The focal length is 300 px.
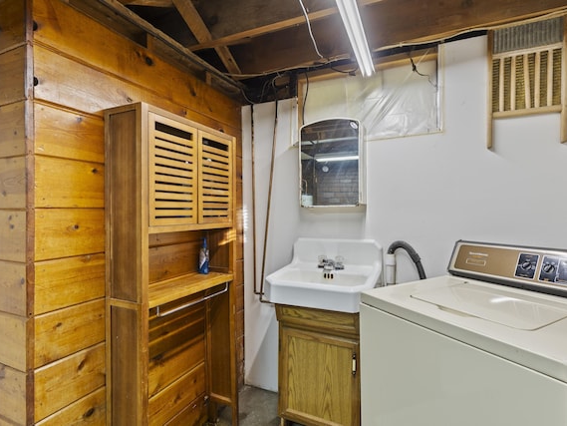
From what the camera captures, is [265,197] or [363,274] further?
[265,197]

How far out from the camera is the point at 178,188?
1.52 m

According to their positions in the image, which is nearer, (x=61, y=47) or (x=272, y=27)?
(x=61, y=47)

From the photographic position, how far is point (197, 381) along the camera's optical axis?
1956 millimetres

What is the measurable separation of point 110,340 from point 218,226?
753 millimetres

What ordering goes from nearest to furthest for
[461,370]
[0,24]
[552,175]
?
[461,370]
[0,24]
[552,175]

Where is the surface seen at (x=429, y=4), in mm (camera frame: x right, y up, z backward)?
(852, 1211, -1740)

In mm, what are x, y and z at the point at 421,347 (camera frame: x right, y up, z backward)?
(448, -438, -976)

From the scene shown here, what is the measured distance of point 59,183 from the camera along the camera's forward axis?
4.10 feet

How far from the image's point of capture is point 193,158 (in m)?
1.61

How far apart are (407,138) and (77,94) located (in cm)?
178

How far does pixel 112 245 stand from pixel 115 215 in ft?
0.45

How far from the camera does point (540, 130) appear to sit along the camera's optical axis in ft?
5.30

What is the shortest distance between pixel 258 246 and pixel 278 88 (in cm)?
122

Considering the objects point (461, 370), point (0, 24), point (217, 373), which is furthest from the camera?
point (217, 373)

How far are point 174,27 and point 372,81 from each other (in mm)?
1322

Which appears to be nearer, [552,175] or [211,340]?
[552,175]

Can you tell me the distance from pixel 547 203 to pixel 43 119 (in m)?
2.41

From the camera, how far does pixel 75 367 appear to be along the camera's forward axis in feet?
4.24

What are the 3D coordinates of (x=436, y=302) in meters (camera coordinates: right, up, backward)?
(0.56, -0.33, -1.09)

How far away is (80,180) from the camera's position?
1.33m

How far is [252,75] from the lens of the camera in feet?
7.24

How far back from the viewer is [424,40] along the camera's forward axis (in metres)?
1.77
